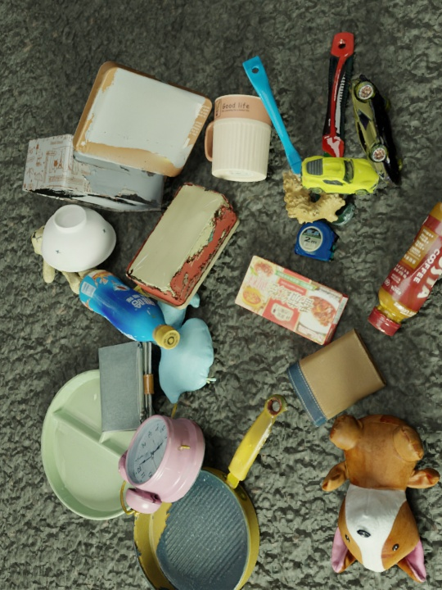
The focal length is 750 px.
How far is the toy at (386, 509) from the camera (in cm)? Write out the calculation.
Endpoints: (380, 414), (380, 571)
Real size: about 19.2 cm
Size in pixels = 571 - 414 = 157 px
Depth = focal length * real size / size in pixels = 750 * 19.2 / 157 = 91.7 cm
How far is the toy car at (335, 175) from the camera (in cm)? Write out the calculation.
Endpoints: (300, 173), (380, 178)
Real size: about 10.3 cm
Size in pixels = sqrt((380 - 300)^2 + (178 - 173)^2) = 80 px
Depth = focal length * real size / size in pixels = 750 * 10.3 / 80 = 96.6 cm
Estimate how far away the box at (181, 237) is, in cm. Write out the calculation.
Endpoints: (220, 192), (150, 295)
Real size: about 17.7 cm
Size in pixels = sqrt((220 - 150)^2 + (295 - 192)^2) = 125 px
Depth = focal length * real size / size in pixels = 750 * 17.7 / 125 = 106.2 cm
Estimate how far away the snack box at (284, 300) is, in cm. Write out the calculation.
Endpoints: (243, 278), (338, 322)
Real size: about 14.5 cm
Size in pixels = sqrt((338 - 243)^2 + (322 - 278)^2) = 105 px
Depth = focal length * real size / size in pixels = 750 * 14.5 / 105 = 103.6 cm
